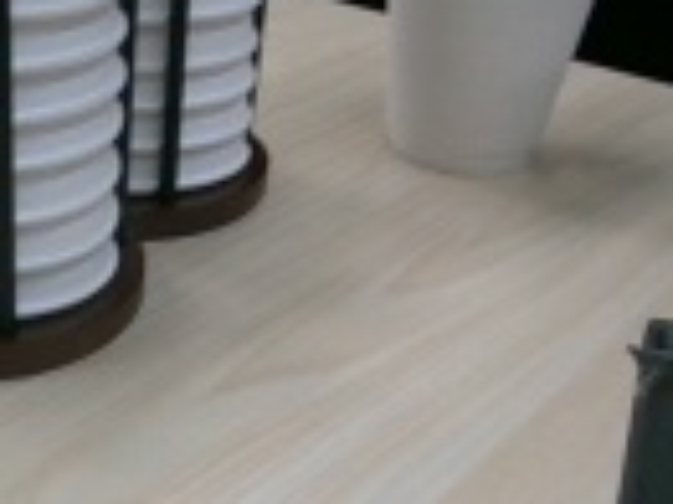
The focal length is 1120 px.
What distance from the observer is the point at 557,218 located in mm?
421

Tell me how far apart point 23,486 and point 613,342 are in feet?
0.603

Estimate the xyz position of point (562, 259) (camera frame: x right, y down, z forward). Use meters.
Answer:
(0.073, 0.003, 0.397)

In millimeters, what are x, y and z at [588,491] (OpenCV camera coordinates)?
(60, 60, 293)

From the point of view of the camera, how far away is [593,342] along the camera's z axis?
0.354 metres

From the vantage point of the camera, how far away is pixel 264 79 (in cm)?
51.0

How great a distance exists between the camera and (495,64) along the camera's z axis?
428 millimetres

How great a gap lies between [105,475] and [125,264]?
81 mm

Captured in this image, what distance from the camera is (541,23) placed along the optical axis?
426mm

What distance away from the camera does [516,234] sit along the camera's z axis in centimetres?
40.8

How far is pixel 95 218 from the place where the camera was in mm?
314

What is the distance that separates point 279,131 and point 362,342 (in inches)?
5.79

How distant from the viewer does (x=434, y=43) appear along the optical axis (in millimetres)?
427

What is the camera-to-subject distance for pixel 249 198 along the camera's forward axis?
397 millimetres

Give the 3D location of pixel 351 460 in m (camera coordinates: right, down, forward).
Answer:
(0.003, 0.053, 0.291)

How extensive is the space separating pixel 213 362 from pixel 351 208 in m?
0.111
